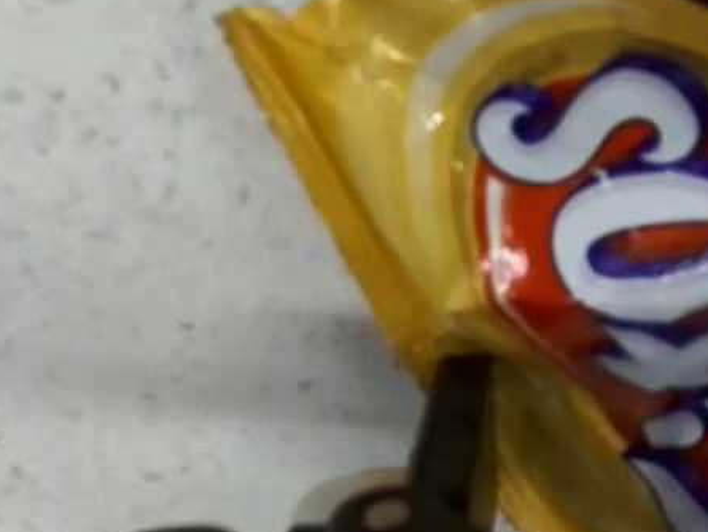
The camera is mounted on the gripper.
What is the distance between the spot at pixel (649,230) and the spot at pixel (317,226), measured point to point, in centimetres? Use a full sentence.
The straight-line distance between the spot at pixel (649,230) and the spot at pixel (317,226) is 5.4 cm.

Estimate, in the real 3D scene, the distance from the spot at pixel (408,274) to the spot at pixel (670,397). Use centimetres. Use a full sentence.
The Euclidean distance from the spot at pixel (408,274) to the spot at pixel (670,397) measures 3.4 cm.

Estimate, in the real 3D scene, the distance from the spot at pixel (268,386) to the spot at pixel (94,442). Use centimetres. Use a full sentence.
distance from the spot at pixel (268,386) to the spot at pixel (94,442) is roughly 3.0 cm

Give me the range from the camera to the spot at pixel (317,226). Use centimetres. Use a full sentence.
In camera coordinates, the spot at pixel (317,226) has a depth of 16.2 cm.

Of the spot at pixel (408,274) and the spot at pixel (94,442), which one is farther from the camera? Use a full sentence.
For the spot at pixel (94,442) versus the spot at pixel (408,274), the deeper object is the spot at pixel (94,442).

